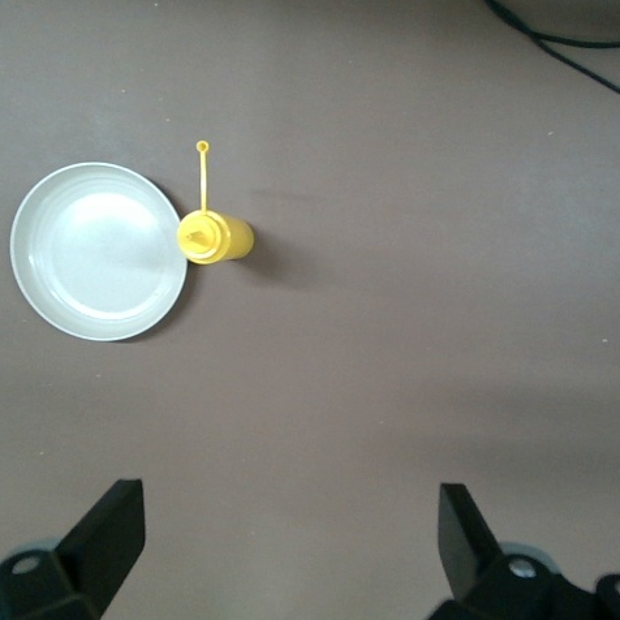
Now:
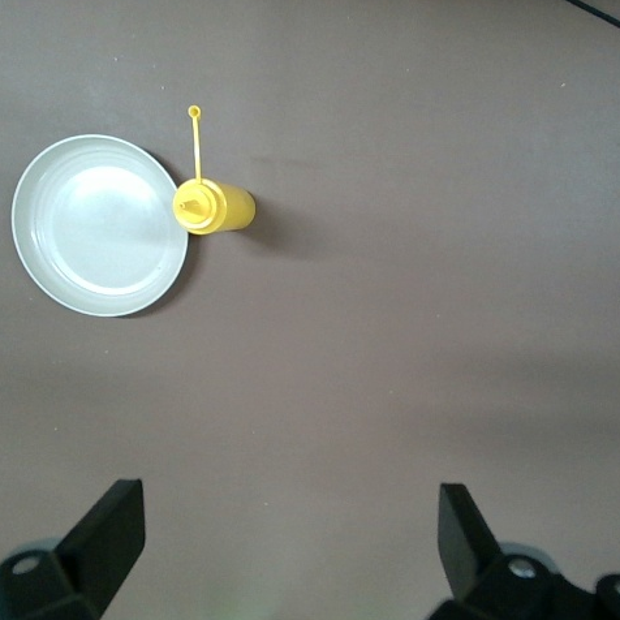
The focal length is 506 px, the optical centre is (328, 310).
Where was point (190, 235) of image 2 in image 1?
[190, 263]
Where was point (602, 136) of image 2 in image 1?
[586, 181]
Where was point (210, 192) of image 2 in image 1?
[215, 223]
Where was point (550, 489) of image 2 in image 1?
[535, 521]
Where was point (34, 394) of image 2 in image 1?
[22, 417]
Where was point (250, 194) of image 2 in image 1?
[250, 226]
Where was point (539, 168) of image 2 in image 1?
[528, 210]
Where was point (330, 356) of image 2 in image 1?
[322, 385]
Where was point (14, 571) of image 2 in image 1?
on the gripper
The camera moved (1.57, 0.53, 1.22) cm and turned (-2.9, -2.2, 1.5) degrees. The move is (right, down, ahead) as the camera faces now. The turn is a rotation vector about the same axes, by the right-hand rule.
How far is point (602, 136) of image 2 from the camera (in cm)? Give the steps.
In image 1: (586, 181)
Lens distortion: small
Without the rotation = (586, 181) rotated by (2.9, 2.2, -1.5) degrees = (611, 143)
Disparity in x = 611 - 602 = 9 px, too small to triangulate
Depth ~ 53.4 cm
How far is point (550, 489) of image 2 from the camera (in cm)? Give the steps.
In image 1: (535, 521)
Lens distortion: small
Without the rotation = (535, 521) rotated by (2.9, 2.2, -1.5) degrees = (559, 489)
Disparity in x = 559 - 550 = 9 px, too small to triangulate
Depth ~ 60.4 cm
